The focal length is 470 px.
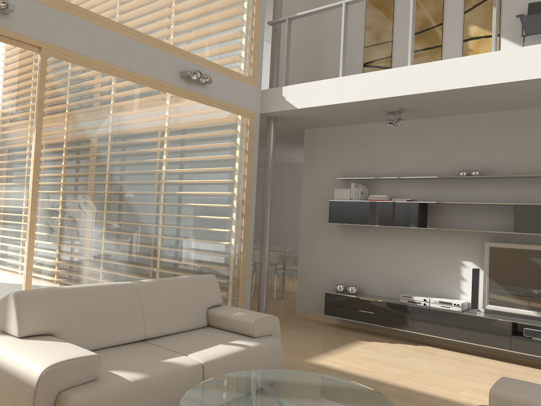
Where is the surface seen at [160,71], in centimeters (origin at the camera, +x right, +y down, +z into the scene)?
(-110, -132, 470)

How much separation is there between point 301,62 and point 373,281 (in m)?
3.35

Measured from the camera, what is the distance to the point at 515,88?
4348mm

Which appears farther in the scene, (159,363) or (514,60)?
(514,60)

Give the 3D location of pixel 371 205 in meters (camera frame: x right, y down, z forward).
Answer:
(1.25, 0.03, 5.80)

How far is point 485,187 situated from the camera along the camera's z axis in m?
5.28

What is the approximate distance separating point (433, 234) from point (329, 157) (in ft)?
5.85

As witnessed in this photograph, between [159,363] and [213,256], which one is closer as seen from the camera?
[159,363]

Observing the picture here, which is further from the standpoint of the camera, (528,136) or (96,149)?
(528,136)

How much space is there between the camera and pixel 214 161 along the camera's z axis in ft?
17.4

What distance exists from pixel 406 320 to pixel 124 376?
368 centimetres

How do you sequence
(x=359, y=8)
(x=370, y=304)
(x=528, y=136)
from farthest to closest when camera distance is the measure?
(x=359, y=8) → (x=370, y=304) → (x=528, y=136)

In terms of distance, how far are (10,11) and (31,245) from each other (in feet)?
5.82

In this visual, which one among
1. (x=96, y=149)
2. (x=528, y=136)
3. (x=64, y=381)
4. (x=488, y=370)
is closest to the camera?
(x=64, y=381)

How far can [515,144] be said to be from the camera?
5.12 meters

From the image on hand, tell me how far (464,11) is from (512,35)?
2.15 feet

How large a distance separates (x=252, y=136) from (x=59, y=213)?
263cm

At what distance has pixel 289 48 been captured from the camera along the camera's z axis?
585cm

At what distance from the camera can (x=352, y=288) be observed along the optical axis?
19.8 feet

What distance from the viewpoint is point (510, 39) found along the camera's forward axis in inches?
205

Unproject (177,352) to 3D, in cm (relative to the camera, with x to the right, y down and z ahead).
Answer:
(-64, 104, 324)

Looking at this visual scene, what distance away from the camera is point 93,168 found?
4.14 meters

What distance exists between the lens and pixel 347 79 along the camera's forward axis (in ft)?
17.0
